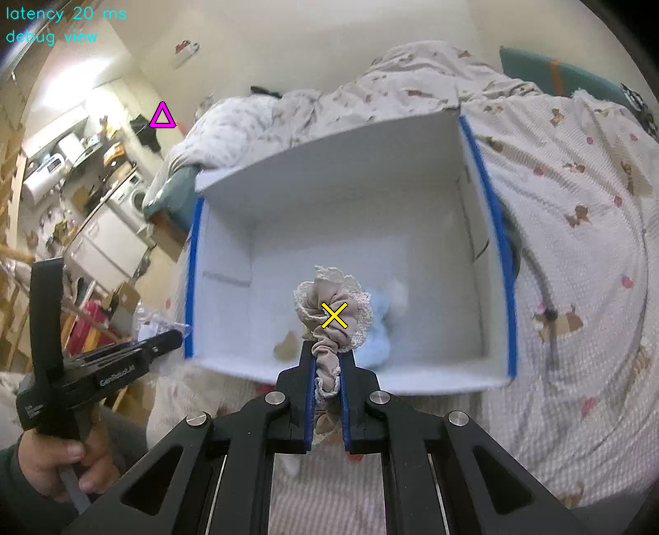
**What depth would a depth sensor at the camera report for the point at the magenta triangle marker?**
2282 millimetres.

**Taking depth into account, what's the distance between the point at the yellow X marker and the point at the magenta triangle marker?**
~3883 millimetres

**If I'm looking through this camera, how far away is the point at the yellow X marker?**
It's 111 millimetres away.

